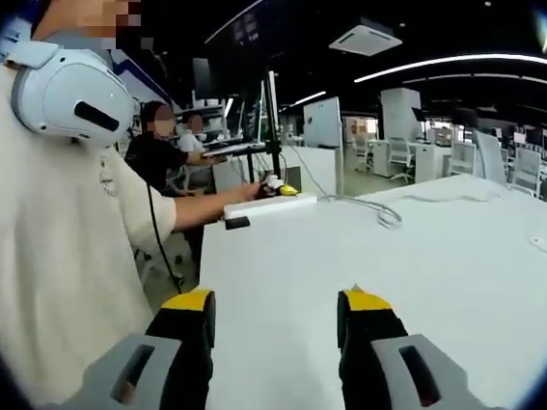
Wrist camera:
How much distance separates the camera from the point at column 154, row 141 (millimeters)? ~1111 mm
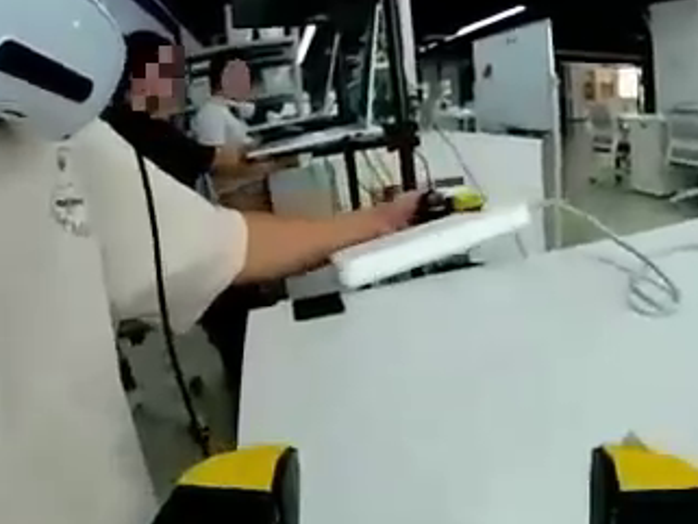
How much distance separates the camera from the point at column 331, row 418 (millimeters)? ~277 mm
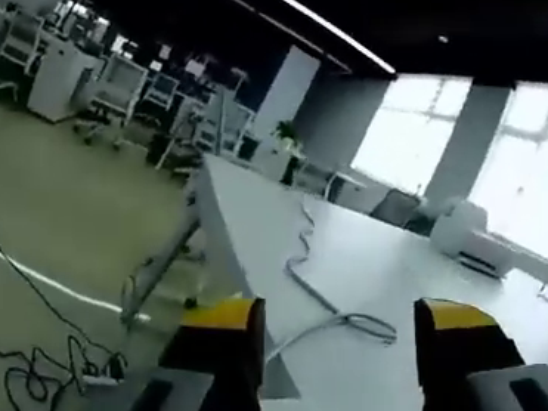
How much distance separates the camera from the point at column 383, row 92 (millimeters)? ~4616 mm
